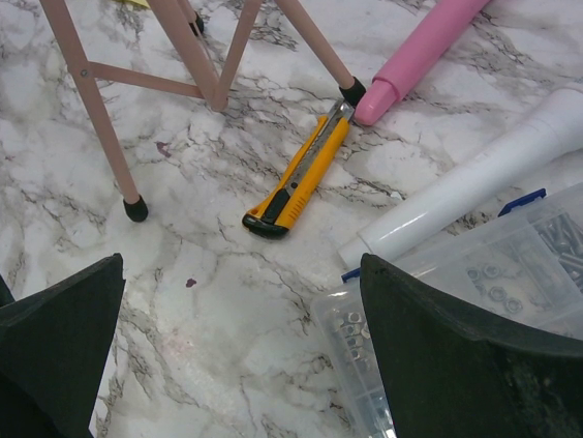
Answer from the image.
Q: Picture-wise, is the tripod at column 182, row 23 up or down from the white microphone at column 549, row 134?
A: Up.
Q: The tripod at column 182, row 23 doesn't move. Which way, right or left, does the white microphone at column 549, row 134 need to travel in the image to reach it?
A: Left.
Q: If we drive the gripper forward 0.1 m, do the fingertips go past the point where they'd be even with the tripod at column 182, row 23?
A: No.
